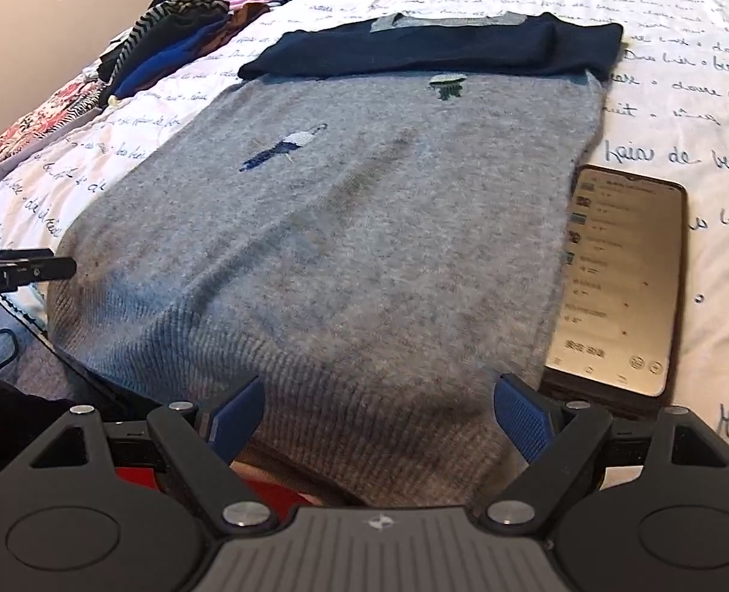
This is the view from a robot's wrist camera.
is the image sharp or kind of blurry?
a bit soft and grainy

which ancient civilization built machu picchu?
the inca built it.

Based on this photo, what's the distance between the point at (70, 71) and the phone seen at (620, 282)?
96.1 inches.

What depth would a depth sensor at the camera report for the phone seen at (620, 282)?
7.6 inches.

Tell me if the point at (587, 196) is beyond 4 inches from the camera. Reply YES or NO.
YES.

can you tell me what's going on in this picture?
a gripper is reaching toward a grey knit sweater laid on a white cloth with writing on it, with a phone beside it and a pile of clothes in the back.

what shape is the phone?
it's a rectangle with rounded corners.

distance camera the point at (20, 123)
41.5 inches.

